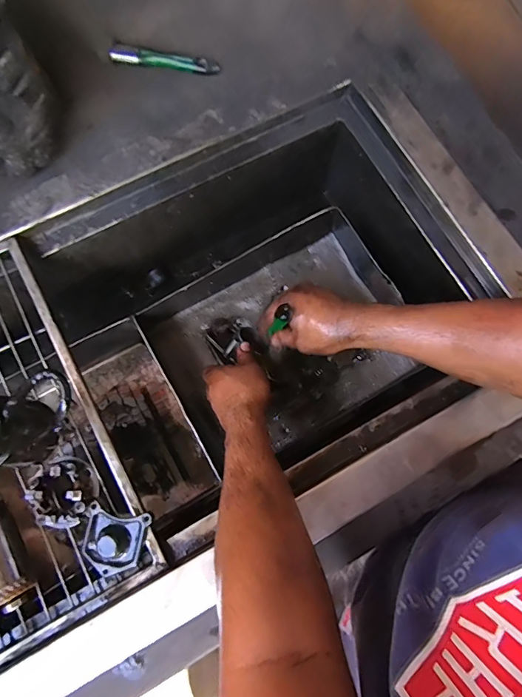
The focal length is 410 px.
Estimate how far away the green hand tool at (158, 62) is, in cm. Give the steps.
Edges: (108, 52), (220, 68)
Physical size across the view ~ 15.1 cm
Size in pixels = sqrt((220 - 108)**2 + (68 - 52)**2) = 113 px
Distance from the camera = focal length * physical size / size in pixels = 410 * 15.1 / 113 = 54.8 cm
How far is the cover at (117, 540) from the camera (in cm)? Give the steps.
Edges: (119, 517), (105, 578)
Physical size across the view ~ 6.7 cm
Size in pixels = sqrt((119 - 105)**2 + (578 - 517)**2) = 63 px
Distance from the camera = focal length * physical size / size in pixels = 410 * 6.7 / 63 = 43.6 cm
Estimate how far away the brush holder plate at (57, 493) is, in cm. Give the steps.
Edges: (24, 492), (99, 492)
Physical size across the view ~ 8.0 cm
Size in pixels = 99 - 24 = 75 px
Distance from the camera = focal length * physical size / size in pixels = 410 * 8.0 / 75 = 43.7 cm
